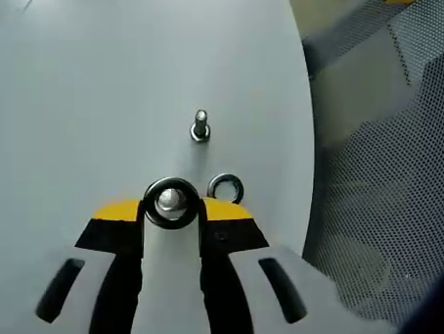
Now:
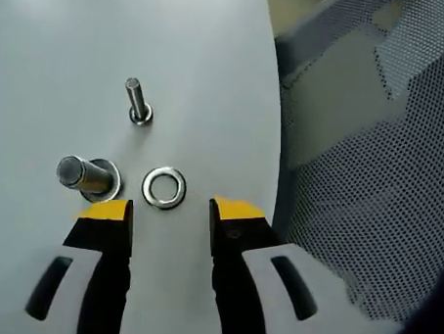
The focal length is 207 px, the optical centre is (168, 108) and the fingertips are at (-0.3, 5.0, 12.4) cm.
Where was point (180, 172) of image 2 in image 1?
[237, 176]
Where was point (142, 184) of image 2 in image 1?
[207, 191]
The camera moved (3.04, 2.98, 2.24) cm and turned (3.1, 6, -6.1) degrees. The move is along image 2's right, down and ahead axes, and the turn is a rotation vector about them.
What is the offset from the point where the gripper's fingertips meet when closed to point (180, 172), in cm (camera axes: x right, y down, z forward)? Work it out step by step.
Match in image 1: (237, 176)
Lens distortion: too large to triangulate
Depth by eye: about 16.7 cm
Right of the camera = (x - centre x) * depth / focal length = (180 - 168) * 16.7 / 207 = 1.0 cm
Down from the camera = (y - centre y) * depth / focal length = (172 - 108) * 16.7 / 207 = 5.2 cm
From the fingertips = (right, down, depth) - fingertips = (1.0, 5.2, 16.7) - (-0.3, 5.0, 12.4) = (1.3, 0.2, 4.3) cm
Is that point where the fingertips would close? no
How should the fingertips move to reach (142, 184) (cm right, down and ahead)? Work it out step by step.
Match in image 1: (207, 191)
Lens distortion: too large to triangulate
Depth by eye: about 16.1 cm
Right of the camera: about -2.1 cm
Down from the camera: about 6.2 cm
From the fingertips = (right, down, depth) - fingertips = (-2.1, 6.2, 16.1) - (-0.3, 5.0, 12.4) = (-1.8, 1.2, 3.7) cm
Is that point where the fingertips would close? no
